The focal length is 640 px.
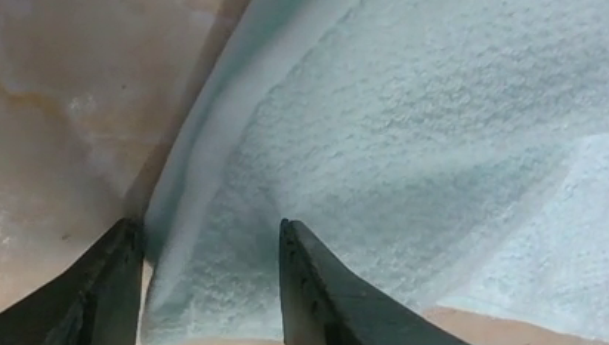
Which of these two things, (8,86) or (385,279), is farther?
(385,279)

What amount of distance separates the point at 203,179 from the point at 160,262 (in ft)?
0.075

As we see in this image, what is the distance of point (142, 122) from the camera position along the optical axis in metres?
0.128

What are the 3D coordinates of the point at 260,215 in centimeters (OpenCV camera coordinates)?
(-1.1, 1.0, 15.4)

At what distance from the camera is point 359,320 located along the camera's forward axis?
0.090 metres

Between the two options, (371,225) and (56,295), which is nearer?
(56,295)

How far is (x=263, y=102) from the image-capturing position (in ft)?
0.436

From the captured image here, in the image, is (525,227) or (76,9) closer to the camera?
(76,9)

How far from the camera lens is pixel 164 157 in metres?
0.137

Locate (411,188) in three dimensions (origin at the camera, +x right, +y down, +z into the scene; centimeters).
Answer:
(2.8, 0.4, 17.8)

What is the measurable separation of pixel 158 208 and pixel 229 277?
2.8cm

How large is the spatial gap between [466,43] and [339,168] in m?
0.041

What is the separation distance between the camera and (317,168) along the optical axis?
0.156m

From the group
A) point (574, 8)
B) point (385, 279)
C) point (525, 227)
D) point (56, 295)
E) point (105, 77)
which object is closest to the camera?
point (56, 295)

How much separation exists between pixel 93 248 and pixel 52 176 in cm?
1.8

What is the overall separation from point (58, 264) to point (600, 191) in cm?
18.2

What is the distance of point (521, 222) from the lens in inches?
8.44

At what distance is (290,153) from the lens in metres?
0.148

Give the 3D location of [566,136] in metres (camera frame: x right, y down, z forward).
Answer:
(0.073, -0.010, 0.192)

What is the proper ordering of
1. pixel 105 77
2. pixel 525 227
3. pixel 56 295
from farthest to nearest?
pixel 525 227 → pixel 105 77 → pixel 56 295

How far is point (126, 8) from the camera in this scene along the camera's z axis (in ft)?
0.362

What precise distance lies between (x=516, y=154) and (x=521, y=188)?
0.054 ft

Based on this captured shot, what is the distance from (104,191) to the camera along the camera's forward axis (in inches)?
5.30
